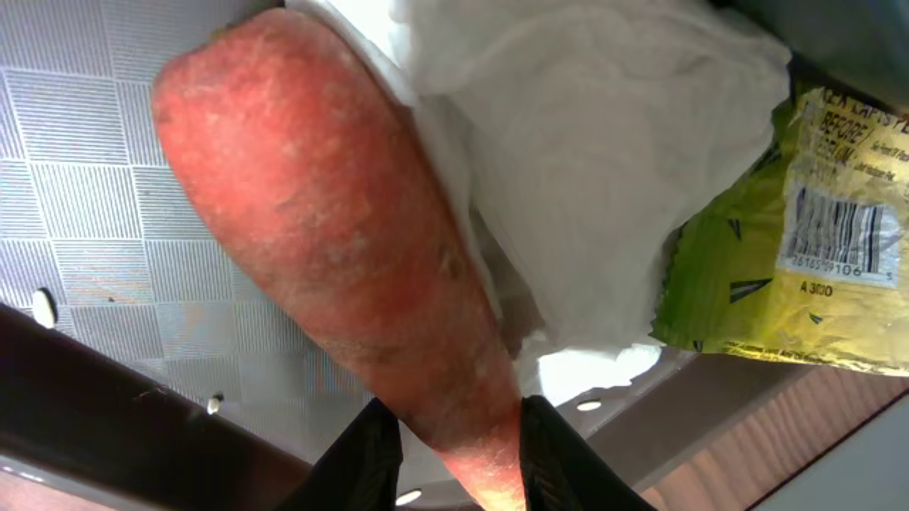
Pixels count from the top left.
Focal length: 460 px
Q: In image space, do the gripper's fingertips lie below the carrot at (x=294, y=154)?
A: Yes.
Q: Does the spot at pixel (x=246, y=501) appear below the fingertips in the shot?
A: Yes.
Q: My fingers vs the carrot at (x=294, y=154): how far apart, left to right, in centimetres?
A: Looks like 1.9 cm to the left.
